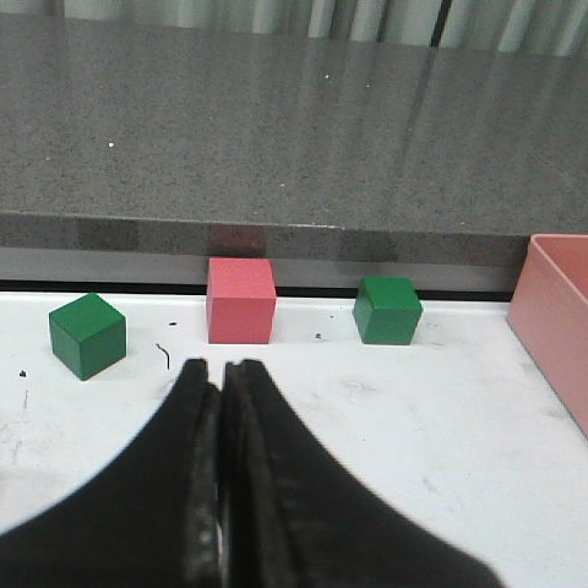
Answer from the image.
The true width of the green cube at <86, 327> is 71 millimeters.
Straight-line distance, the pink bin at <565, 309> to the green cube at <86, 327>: 423 millimeters.
